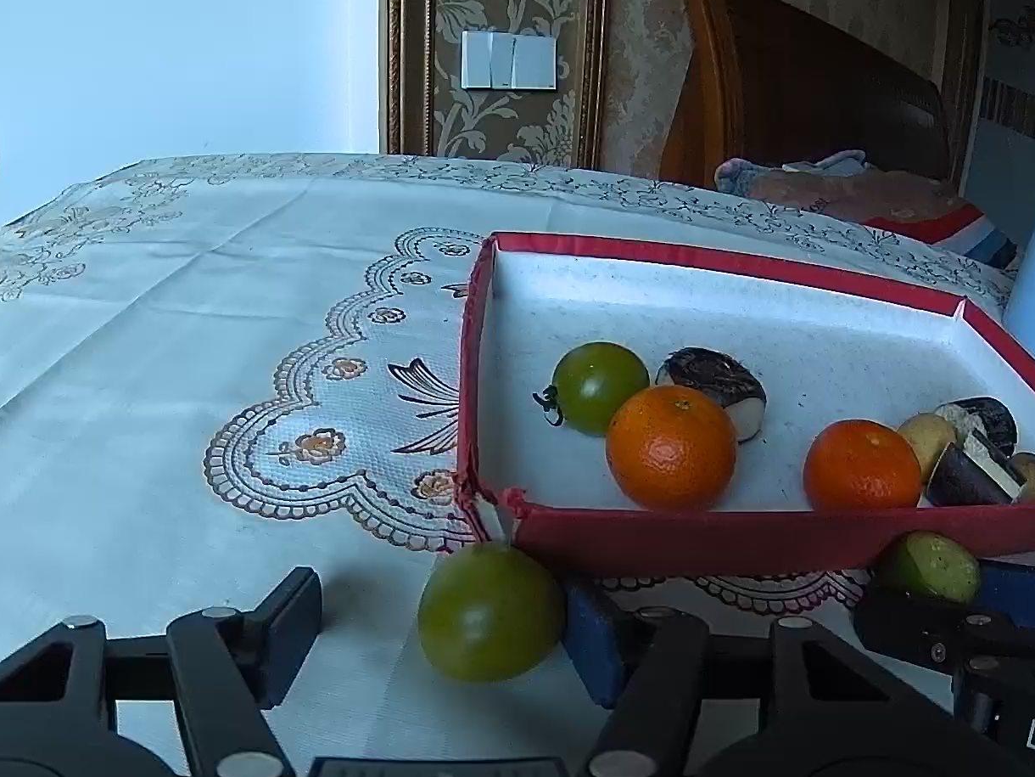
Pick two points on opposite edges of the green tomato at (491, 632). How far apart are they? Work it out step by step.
Actual span ≈ 3.3 cm
Endpoints: (491, 542), (491, 682)
Span in pixels = 682 - 542 = 140 px
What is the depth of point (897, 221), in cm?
100.2
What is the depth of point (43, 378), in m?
0.256
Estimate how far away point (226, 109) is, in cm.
75.2
